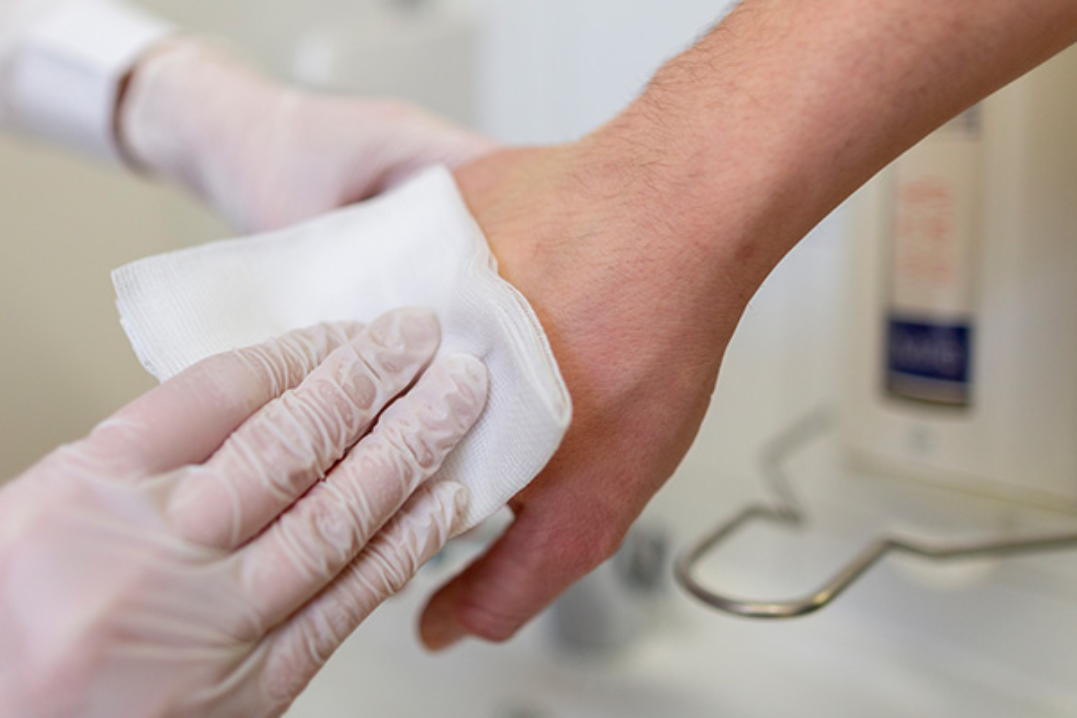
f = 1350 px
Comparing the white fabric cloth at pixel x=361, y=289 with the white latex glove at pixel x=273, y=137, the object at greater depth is the white latex glove.
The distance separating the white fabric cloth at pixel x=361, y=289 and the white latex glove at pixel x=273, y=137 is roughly 135 mm.
